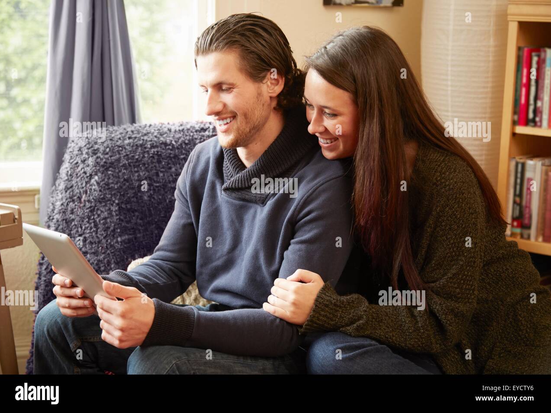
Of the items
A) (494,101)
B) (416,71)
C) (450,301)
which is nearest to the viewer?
(450,301)

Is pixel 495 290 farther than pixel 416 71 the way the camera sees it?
No

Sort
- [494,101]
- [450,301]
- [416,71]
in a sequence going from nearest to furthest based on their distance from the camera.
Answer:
[450,301]
[494,101]
[416,71]

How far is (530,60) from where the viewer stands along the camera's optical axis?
221 centimetres

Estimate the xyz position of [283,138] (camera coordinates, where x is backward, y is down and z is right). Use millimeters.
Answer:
(-1607, -172, 21)

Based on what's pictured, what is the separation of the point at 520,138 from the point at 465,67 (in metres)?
0.33

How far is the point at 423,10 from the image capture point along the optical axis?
101 inches

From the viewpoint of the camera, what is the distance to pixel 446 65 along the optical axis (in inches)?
95.6

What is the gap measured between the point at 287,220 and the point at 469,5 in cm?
133

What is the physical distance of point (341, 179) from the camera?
1.52 meters

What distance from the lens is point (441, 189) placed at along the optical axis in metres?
1.46

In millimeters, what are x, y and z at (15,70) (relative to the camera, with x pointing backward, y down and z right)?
(-2537, -541, -1033)

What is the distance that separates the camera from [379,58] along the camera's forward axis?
4.93 feet

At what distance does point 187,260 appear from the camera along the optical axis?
1737 mm

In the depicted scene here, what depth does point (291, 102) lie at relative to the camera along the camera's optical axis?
1.66 meters

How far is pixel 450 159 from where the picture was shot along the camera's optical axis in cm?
150

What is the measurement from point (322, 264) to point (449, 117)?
121cm

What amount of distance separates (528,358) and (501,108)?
47.0 inches

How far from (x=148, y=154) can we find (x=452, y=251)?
106 cm

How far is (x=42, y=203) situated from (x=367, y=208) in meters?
1.44

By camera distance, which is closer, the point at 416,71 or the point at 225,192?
the point at 225,192

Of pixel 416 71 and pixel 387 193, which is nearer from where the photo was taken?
pixel 387 193

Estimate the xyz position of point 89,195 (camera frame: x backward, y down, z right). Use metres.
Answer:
(-2.02, -0.03, -0.59)
